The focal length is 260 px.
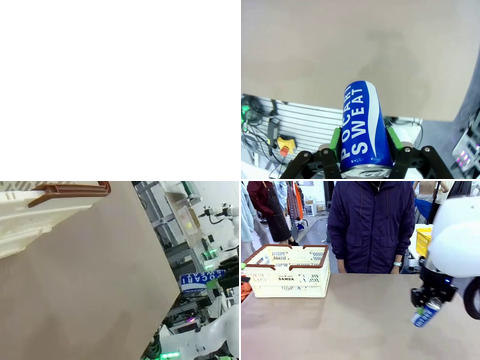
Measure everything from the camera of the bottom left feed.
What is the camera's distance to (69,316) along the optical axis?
0.546 metres

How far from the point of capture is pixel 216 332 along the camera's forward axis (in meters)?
0.929

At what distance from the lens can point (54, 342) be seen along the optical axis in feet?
1.581

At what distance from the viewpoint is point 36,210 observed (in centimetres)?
27.2

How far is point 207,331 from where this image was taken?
95.4 centimetres

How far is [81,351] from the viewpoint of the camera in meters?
0.532

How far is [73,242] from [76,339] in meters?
0.246

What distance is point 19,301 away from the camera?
448 millimetres

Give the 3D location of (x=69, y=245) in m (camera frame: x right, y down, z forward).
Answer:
(-0.122, -0.062, 0.638)

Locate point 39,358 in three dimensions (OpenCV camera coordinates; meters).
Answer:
(-0.144, 0.154, 0.439)

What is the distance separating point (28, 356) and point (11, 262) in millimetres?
172

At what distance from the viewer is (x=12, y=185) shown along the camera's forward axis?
415 millimetres

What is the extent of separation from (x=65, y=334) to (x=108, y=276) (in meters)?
0.263

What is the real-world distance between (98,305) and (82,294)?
0.058 m

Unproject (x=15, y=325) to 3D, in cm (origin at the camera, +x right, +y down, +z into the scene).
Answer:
(-17.8, 9.1, 42.2)

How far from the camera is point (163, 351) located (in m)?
1.011

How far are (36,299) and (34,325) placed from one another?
5.3cm
